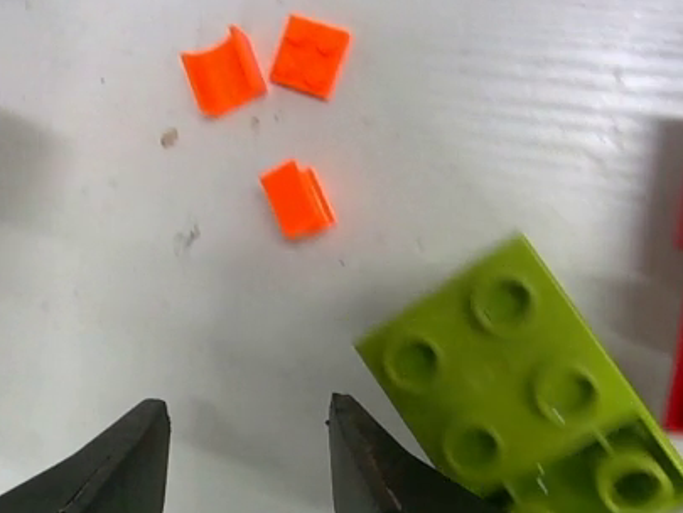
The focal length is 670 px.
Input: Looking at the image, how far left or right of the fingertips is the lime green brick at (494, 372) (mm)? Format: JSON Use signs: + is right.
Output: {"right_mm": 39}
